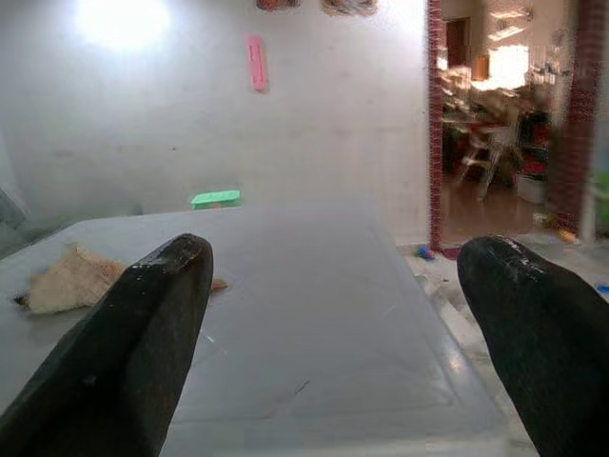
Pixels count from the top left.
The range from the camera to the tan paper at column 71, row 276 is forty-eight centimetres.
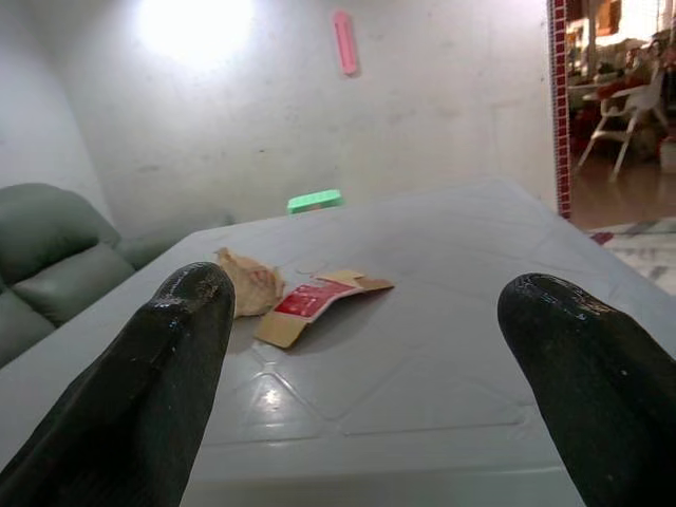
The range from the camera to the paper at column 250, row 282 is fifty-one centimetres.
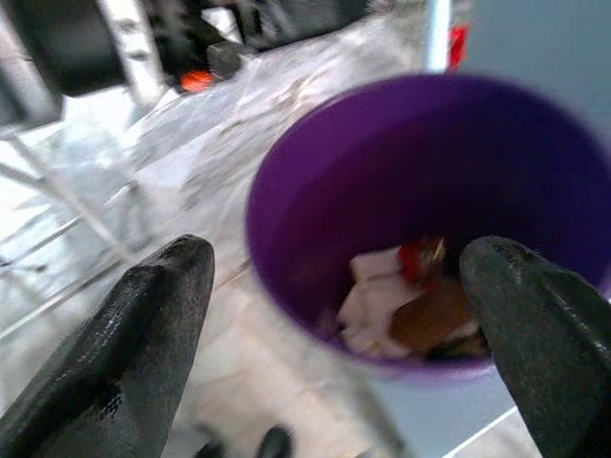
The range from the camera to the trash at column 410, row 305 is forty-eight centimetres.
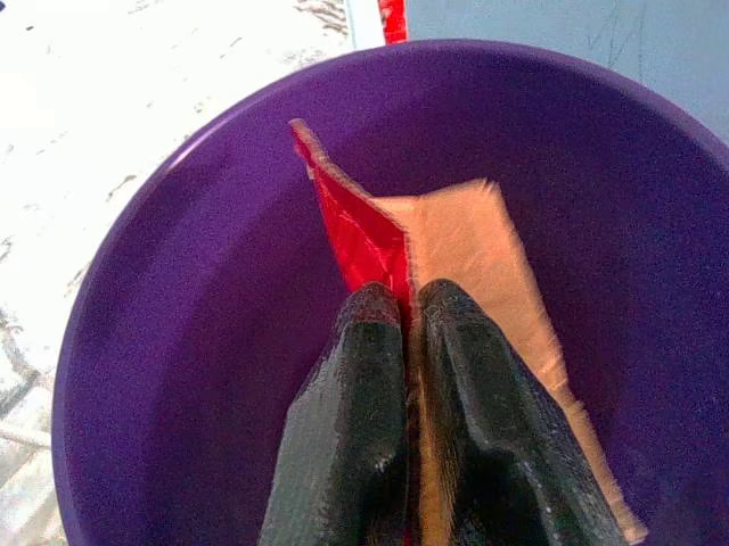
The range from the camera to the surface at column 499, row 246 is fourteen centimetres.
